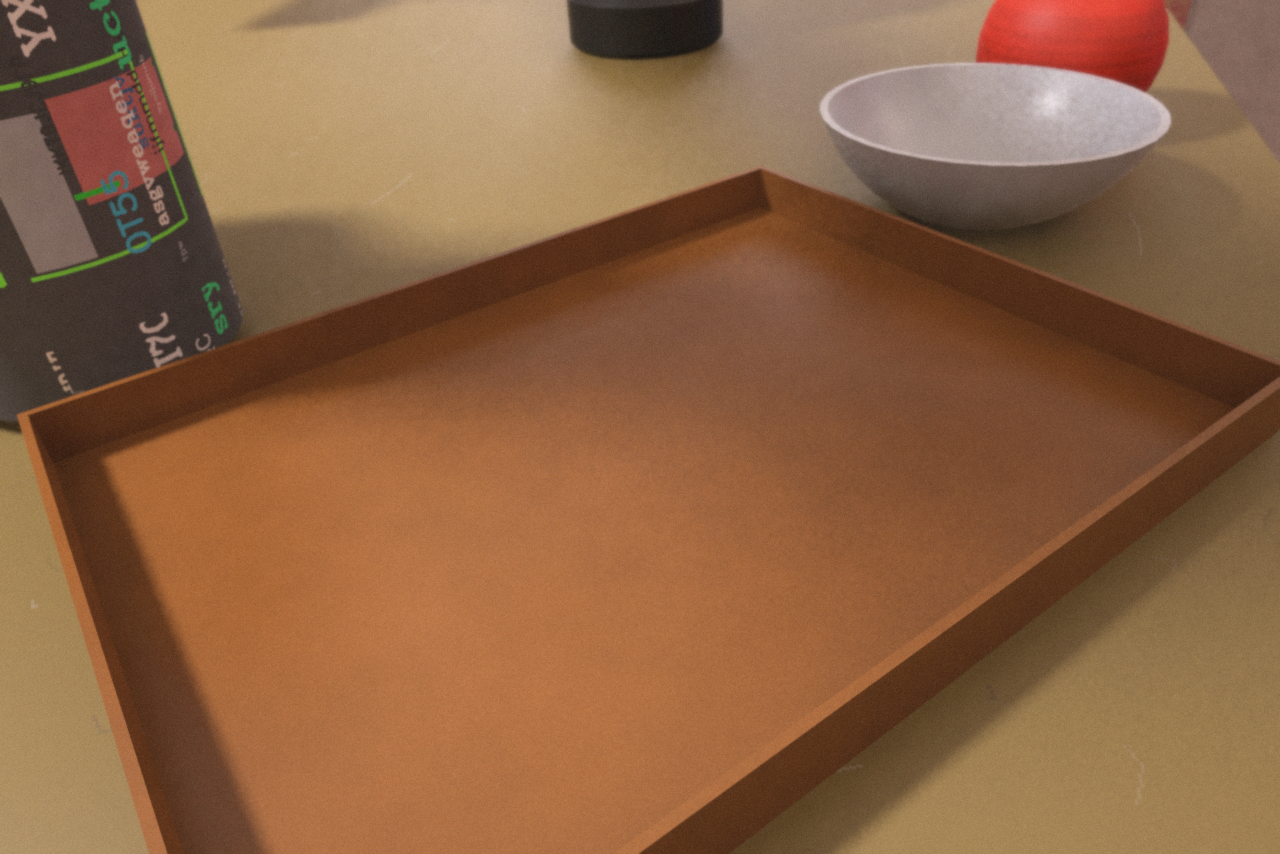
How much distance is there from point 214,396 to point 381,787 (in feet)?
0.50

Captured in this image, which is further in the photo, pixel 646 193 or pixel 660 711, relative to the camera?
pixel 646 193

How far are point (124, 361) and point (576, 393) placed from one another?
0.430 feet

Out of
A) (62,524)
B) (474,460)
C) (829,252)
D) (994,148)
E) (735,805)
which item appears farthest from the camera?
(994,148)

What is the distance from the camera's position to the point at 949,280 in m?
0.31

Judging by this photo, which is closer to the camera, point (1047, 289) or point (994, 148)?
point (1047, 289)

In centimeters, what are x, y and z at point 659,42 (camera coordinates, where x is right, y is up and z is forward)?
(1.2, 23.7, 57.0)

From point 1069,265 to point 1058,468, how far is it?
0.408 ft

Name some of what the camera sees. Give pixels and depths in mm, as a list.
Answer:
- bowl [990,131]: 398 mm

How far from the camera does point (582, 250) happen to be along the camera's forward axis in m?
0.33

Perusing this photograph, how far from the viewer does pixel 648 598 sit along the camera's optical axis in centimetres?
20.1

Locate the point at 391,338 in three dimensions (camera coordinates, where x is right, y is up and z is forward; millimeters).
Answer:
(-81, 29, 299)

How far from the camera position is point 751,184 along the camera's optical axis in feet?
1.19

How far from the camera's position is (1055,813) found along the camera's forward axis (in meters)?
0.16

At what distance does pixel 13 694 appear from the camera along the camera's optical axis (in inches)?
7.60

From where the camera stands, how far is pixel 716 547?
213 millimetres

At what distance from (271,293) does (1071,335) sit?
10.76 inches

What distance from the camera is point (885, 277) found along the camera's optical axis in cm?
31.7
